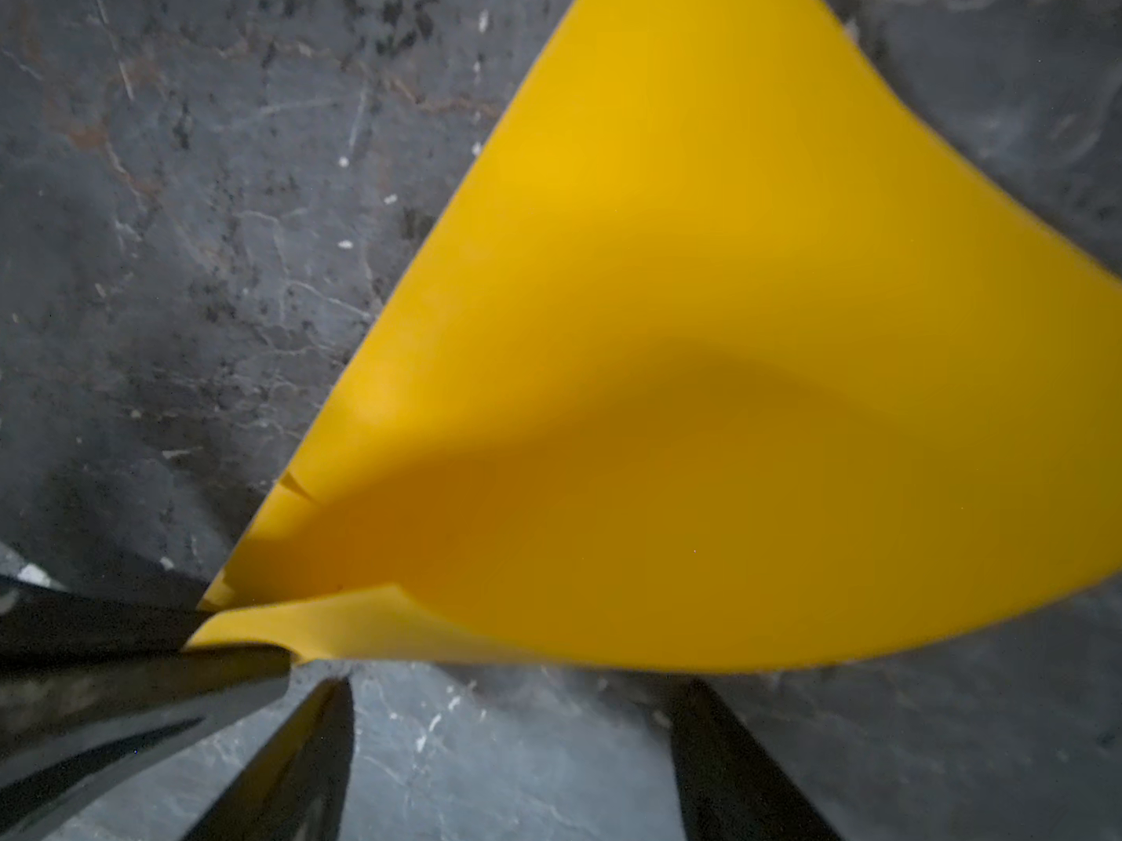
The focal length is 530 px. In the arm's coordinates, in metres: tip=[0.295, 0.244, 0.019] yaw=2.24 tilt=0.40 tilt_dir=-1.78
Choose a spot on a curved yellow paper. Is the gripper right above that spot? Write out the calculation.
Curved yellow paper: pixel (748, 404)
Going straight down, the gripper lands at: (520, 670)
Offset right in the image ≈ 0.037 m
Offset up in the image ≈ 0.053 m
Image right, in the arm's axes = (cos(yaw), sin(yaw)) = (cos(2.24), sin(2.24)) = (-0.620, 0.784)
Image up, in the arm's axes = (-sin(yaw), cos(yaw)) = (-0.784, -0.620)
Move = offset right × image right + offset up × image up = 0.037 × (-0.620, 0.784) + 0.053 × (-0.784, -0.620) = (-0.064, -0.004) m
Goal = tip + move = (0.295, 0.244) + (-0.064, -0.004) = (0.231, 0.240) m
Distance to move = √((-0.064)² + (-0.004)²) = 0.064 m
Lined up (within 0.02 m)? 0.064 ≥ 0.02, so no
